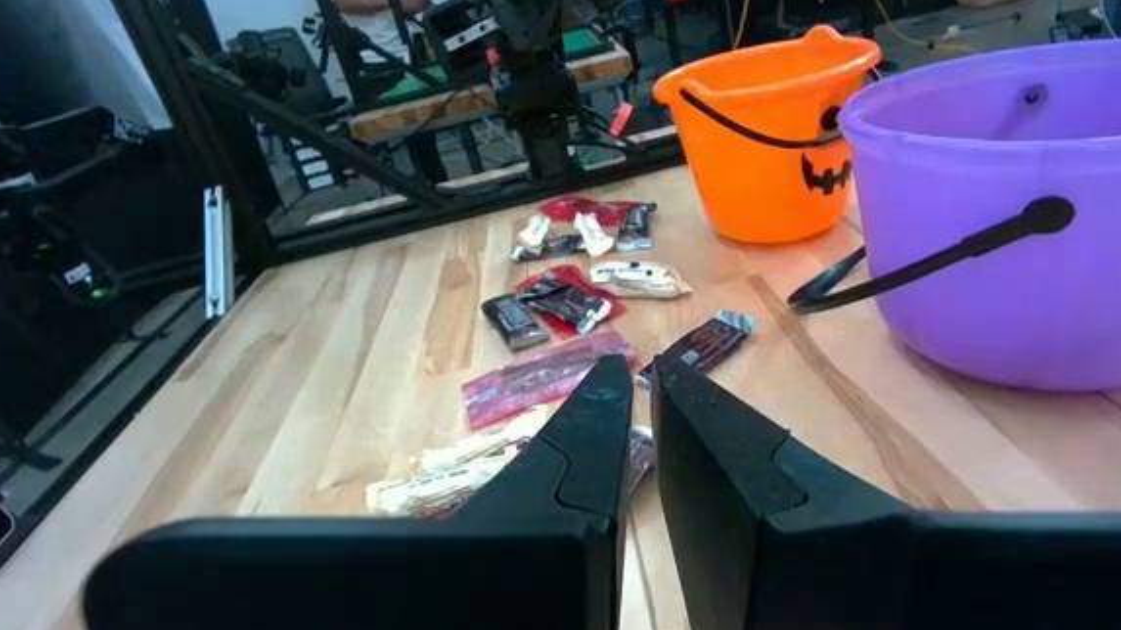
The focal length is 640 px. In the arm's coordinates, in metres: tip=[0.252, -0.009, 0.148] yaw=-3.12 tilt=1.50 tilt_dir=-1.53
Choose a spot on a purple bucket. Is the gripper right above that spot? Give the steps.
Purple bucket: pixel (1110, 139)
Going straight down, the gripper lands: below the picture
Offset right in the picture ≈ 0.172 m
Offset up in the picture ≈ 0.132 m
Picture right, in the arm's axes = (cos(yaw), sin(yaw)) = (cos(-3.12), sin(-3.12)) = (-1.000, -0.022)
Picture up, in the arm's axes = (-sin(yaw), cos(yaw)) = (0.022, -1.000)
Move = offset right * picture right + offset up * picture up = 0.172 * (-1.000, -0.022) + 0.132 * (0.022, -1.000) = (-0.169, -0.136) m
Target = tip + move = (0.252, -0.009) + (-0.169, -0.136) = (0.083, -0.145) m
Distance to move = sqrt((-0.169)^2 + (-0.136)^2) = 0.217 m
Lined up (within 0.02 m)? 0.217 >= 0.02, so no
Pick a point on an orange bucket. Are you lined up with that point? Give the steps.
Orange bucket: pixel (754, 96)
Going straight down, the gripper lands: below the picture
Offset right in the picture ≈ 0.094 m
Offset up in the picture ≈ 0.346 m
Picture right, in the arm's axes = (cos(yaw), sin(yaw)) = (cos(-3.12), sin(-3.12)) = (-1.000, -0.022)
Picture up, in the arm's axes = (-sin(yaw), cos(yaw)) = (0.022, -1.000)
Move = offset right * picture right + offset up * picture up = 0.094 * (-1.000, -0.022) + 0.346 * (0.022, -1.000) = (-0.086, -0.348) m
Target = tip + move = (0.252, -0.009) + (-0.086, -0.348) = (0.166, -0.357) m
Distance to move = sqrt((-0.086)^2 + (-0.348)^2) = 0.358 m
Lined up (within 0.02 m)? 0.358 >= 0.02, so no
